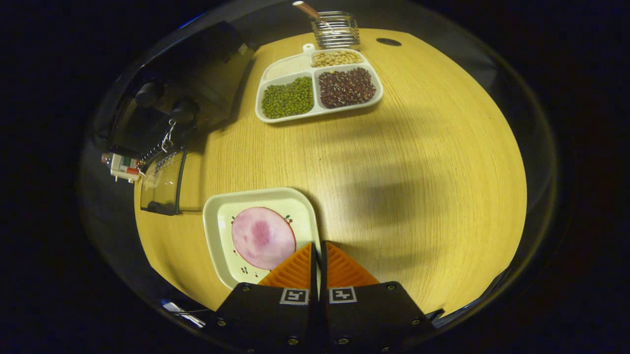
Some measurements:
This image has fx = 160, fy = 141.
the depth at the point at 290,174?
1) 7.5 cm
2) 15.9 cm
3) 33.7 cm
2)

distance camera the point at 277,208
1) 9.1 cm
2) 3.3 cm
3) 15.2 cm
4) 5.5 cm
3)

Quick one: depth of the point at 347,89?
1) 29.6 cm
2) 14.5 cm
2)

how far away is the point at 258,193 from the point at 277,208
1) 5.4 cm
2) 1.2 cm
3) 2.6 cm
3)

Where along the depth axis is the point at 262,171, counting from the camera?
1) 16.9 cm
2) 8.2 cm
3) 4.0 cm
1)

